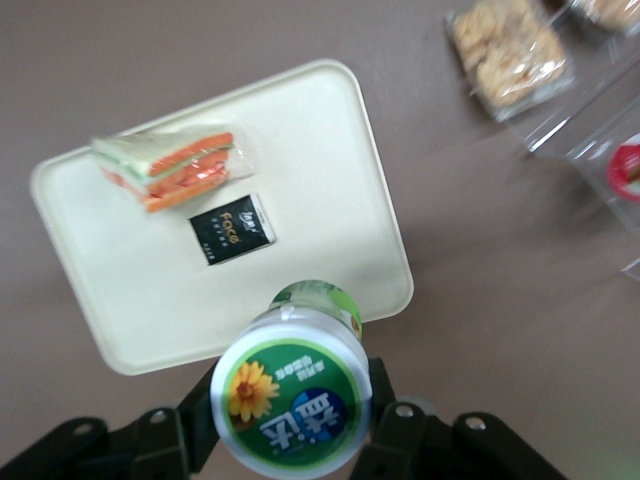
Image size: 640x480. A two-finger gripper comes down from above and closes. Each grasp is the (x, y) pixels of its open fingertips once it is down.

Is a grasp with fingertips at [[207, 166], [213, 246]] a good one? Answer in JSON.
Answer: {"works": false, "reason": "finger_hits_object"}

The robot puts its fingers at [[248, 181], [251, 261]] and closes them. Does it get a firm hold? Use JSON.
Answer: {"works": true}

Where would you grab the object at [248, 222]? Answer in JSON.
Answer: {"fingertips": [[234, 262], [236, 189]]}

